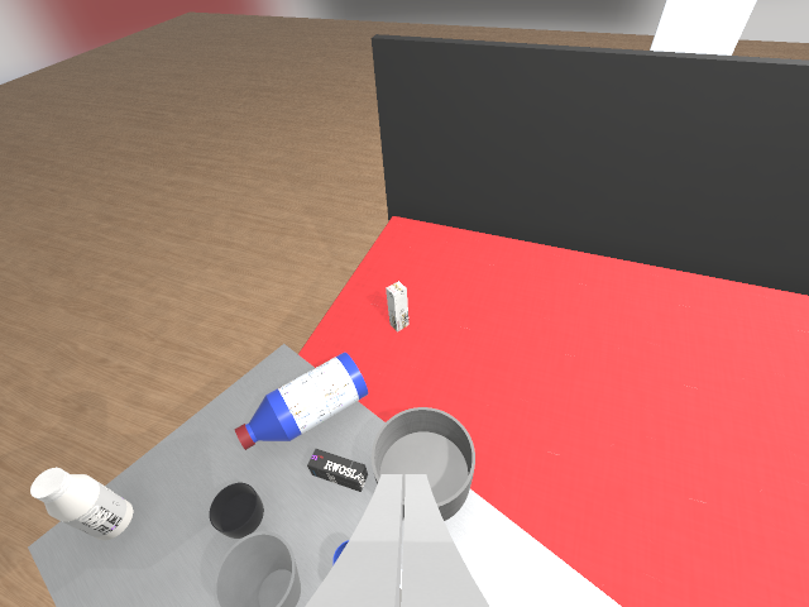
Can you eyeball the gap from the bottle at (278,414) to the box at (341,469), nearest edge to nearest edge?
3.1 cm

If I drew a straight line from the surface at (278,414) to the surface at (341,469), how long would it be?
10.3 cm

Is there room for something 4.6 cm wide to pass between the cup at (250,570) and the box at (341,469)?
yes

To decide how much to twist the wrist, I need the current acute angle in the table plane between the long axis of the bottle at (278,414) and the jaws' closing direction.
35 deg

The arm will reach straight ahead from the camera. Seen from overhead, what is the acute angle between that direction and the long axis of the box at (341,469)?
68 deg

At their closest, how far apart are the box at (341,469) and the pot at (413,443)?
1.1 cm

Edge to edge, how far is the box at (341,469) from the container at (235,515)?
6.3 cm

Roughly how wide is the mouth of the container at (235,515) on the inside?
5.1 cm

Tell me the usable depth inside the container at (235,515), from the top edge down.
2.7 cm

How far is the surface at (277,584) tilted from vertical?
90 deg

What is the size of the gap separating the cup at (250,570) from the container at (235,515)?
4.2 cm

